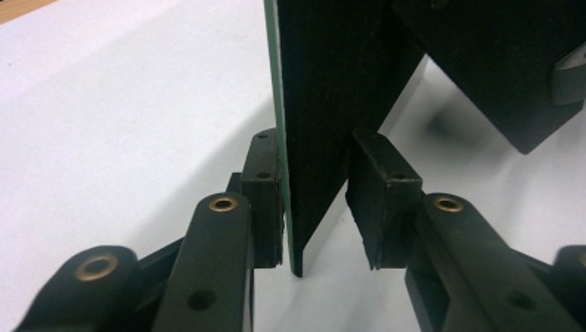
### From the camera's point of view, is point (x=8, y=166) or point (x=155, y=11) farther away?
Point (x=155, y=11).

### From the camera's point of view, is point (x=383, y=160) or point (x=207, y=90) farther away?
Point (x=207, y=90).

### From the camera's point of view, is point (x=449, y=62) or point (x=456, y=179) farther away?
Point (x=456, y=179).

